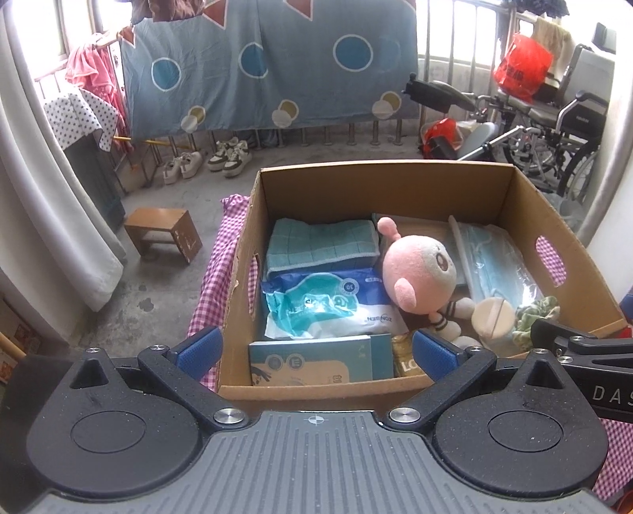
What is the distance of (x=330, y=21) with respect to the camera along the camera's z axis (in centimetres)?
113.6

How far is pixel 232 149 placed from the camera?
1561mm

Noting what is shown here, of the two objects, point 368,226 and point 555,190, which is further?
point 555,190

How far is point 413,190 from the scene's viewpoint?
37.8 centimetres

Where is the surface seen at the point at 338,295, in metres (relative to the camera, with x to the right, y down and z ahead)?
(0.022, 0.035, 0.307)

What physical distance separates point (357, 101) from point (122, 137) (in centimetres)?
147.6

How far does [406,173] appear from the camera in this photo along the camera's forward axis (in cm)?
36.2

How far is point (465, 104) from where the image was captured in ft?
3.34

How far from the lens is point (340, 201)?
38.8 centimetres

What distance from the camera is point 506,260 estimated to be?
13.78 inches

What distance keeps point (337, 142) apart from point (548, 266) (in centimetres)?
158.4

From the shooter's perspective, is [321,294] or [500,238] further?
[500,238]

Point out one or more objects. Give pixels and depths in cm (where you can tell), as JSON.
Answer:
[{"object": "blue-white wipes pack", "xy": [328, 301], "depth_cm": 30.2}, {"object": "blue sheet", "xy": [269, 67], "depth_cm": 132.0}, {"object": "wooden stool", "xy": [158, 218], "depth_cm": 100.2}, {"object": "pink plush doll", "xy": [419, 269], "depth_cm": 27.2}, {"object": "round beige puff", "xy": [495, 316], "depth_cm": 28.1}, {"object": "green scrunchie", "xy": [536, 316]}]

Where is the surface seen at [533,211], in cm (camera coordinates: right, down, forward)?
(29.4, -6.7, 32.3)

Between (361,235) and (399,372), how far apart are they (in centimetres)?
17.5

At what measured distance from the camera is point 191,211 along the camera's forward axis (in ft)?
4.35

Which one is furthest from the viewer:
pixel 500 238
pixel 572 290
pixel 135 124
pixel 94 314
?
pixel 135 124

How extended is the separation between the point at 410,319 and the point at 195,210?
1268 millimetres
